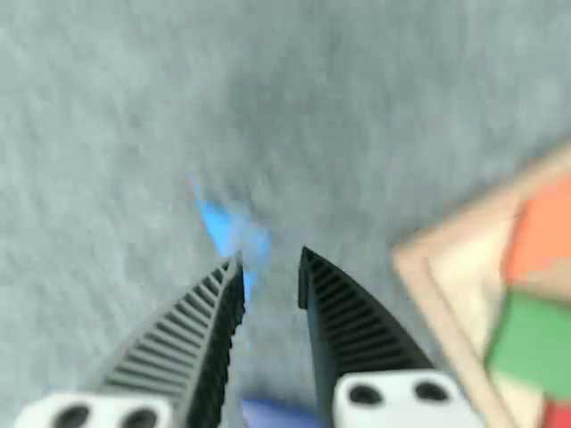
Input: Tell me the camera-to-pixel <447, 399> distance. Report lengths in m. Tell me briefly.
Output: I'd say 0.073 m.
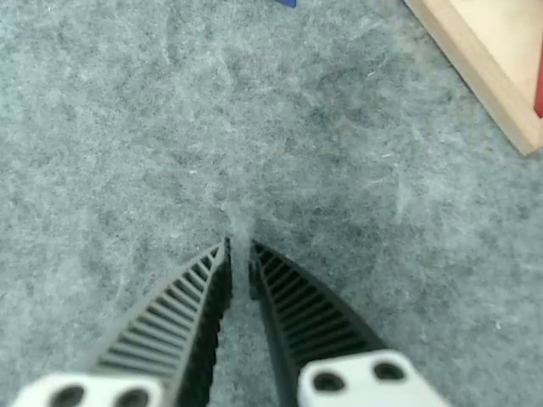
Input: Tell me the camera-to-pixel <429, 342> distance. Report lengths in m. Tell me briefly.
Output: I'd say 0.144 m.
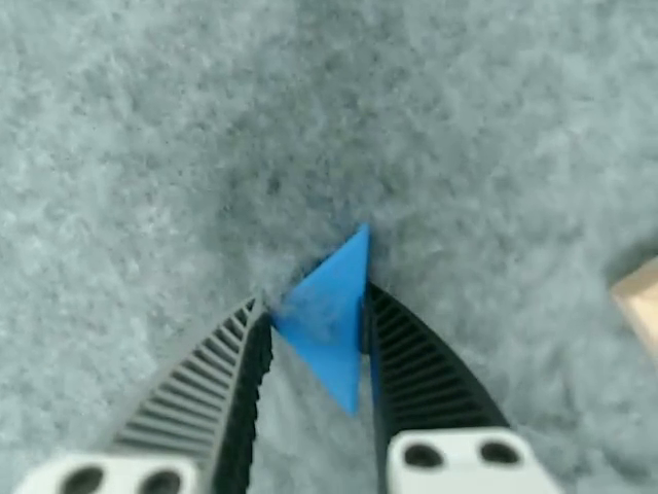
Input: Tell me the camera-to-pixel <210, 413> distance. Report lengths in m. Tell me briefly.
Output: I'd say 0.085 m.
